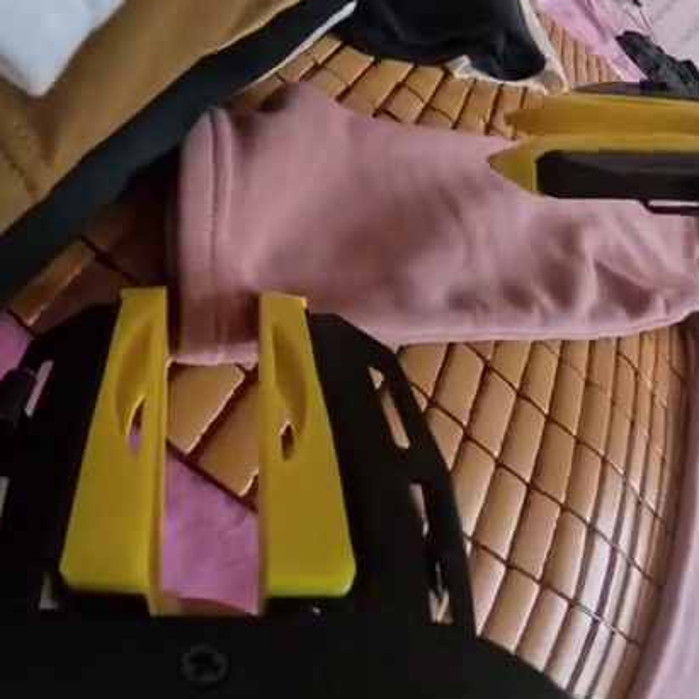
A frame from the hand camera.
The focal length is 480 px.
1. the depth at the surface at (456, 422)?
About 272 mm.
2. Check: the surface at (136, 84) nearer than 80 mm to camera?
No.
3. Which is farther out, the surface at (477, 97) or the surface at (543, 533)?
The surface at (477, 97).
4. Which is farther away in this picture, the surface at (500, 577) or the surface at (225, 541)?
The surface at (500, 577).
5. what is distance between the surface at (500, 577) and the surface at (543, 533)
About 42 mm.
6. Where along the depth axis is the surface at (215, 415), counting from the camera?
About 212 mm.
7. Kindly provide the distance between the surface at (456, 422) and the surface at (225, 541).
About 140 mm.
